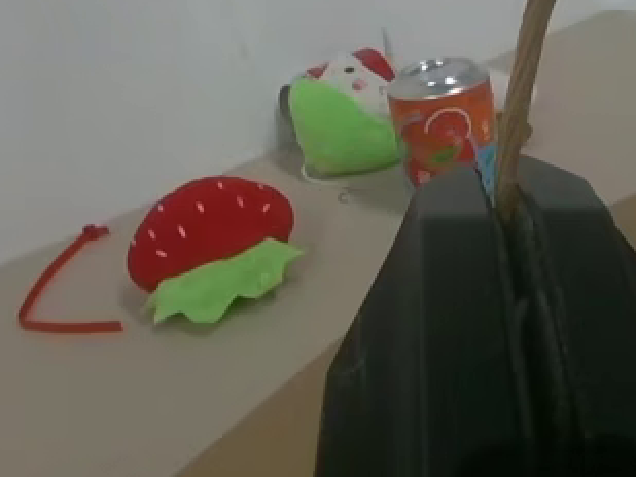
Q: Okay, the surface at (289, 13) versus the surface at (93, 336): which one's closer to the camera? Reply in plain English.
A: When the surface at (289, 13) and the surface at (93, 336) are compared by distance to the camera, the closer is the surface at (93, 336).
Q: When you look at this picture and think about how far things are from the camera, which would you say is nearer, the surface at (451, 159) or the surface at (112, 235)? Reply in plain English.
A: When the surface at (451, 159) and the surface at (112, 235) are compared by distance to the camera, the closer is the surface at (451, 159).
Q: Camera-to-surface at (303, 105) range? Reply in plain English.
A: The distance from the camera to the surface at (303, 105) is 57.3 cm.
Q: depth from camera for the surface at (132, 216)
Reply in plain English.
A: In this image, the depth of the surface at (132, 216) is roughly 59.1 cm.
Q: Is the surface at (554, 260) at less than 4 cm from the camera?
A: no
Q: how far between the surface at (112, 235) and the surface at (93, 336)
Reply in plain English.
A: The vector from the surface at (112, 235) to the surface at (93, 336) has a length of 12.3 cm.
